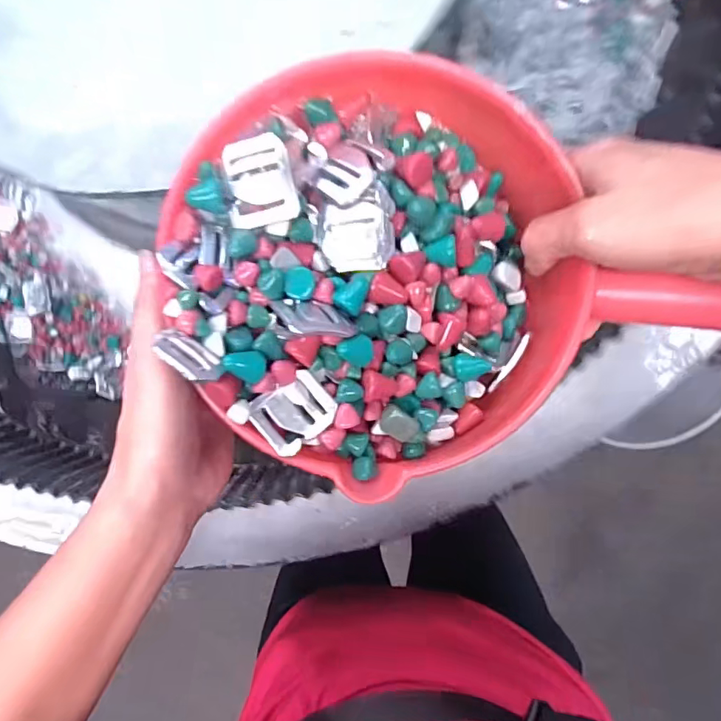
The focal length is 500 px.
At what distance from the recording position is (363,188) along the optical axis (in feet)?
0.759

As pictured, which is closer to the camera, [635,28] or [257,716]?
[257,716]

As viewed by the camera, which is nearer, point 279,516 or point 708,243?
point 708,243

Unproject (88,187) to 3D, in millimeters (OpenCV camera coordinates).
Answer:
(-180, -111, 329)

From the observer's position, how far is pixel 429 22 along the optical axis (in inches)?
12.85

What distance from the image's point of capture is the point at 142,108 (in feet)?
1.077

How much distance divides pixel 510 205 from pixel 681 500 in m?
1.355

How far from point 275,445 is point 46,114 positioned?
0.275 metres

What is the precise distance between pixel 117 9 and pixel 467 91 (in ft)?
0.776

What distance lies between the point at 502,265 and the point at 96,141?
265 millimetres

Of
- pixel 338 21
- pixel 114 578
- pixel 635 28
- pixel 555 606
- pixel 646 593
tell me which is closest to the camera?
pixel 114 578

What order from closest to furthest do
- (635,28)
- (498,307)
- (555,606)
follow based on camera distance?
(498,307) < (635,28) < (555,606)

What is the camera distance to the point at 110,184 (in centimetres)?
32.5

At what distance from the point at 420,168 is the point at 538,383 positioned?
0.113 m

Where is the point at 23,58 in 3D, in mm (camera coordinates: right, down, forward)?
(-213, -186, 321)

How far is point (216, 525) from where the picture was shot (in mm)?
341

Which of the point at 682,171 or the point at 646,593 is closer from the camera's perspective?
the point at 682,171

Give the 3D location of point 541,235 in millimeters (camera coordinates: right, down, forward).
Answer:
(78, -53, 243)

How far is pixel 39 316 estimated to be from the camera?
55.5 centimetres

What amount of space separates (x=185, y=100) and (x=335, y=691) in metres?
0.409

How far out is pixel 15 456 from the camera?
38.9cm

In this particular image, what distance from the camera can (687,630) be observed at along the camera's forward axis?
4.564 ft

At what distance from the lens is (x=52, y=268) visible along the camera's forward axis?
569 mm
